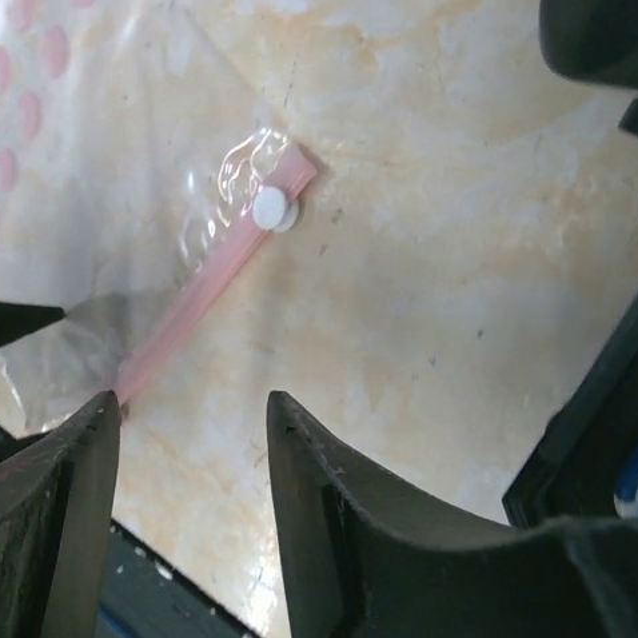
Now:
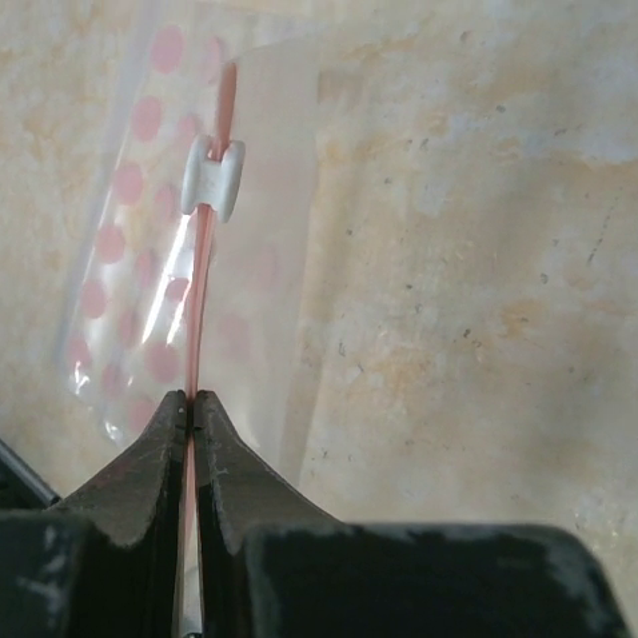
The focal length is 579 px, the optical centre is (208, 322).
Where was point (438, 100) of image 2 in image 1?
out of view
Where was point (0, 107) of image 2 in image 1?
out of view
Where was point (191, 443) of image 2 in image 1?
on the gripper
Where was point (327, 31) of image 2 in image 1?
out of view
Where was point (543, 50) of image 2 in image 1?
out of view
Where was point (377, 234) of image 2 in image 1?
[144, 96]
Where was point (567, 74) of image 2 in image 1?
out of view
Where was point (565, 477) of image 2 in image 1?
[277, 292]
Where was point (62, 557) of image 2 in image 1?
on the gripper
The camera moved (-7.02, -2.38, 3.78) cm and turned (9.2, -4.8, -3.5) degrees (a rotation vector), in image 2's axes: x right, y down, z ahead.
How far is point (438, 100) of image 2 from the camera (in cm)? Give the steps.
Match in image 1: out of view, so can't triangulate
Depth by eye ≈ 21.4 cm
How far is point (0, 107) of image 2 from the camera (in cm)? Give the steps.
Match in image 1: out of view, so can't triangulate
Depth by eye ≈ 49.9 cm
